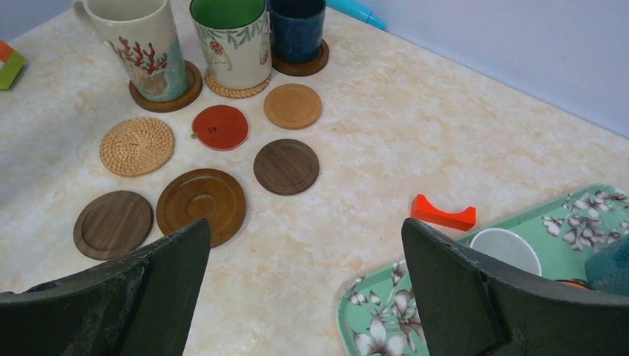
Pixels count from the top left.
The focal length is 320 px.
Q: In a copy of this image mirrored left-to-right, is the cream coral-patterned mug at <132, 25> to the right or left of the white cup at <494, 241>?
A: right
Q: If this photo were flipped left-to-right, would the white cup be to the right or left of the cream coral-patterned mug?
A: left
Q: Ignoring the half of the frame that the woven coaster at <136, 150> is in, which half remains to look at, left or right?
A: right
